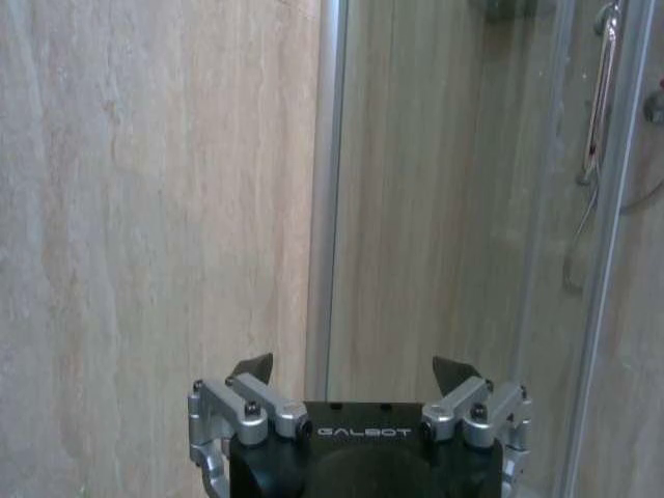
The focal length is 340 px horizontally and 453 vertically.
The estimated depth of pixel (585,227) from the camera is 42 cm.
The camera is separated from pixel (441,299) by 53 cm.
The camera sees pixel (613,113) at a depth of 39 cm.
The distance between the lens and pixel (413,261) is 55 cm.
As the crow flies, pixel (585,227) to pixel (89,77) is 59 cm.
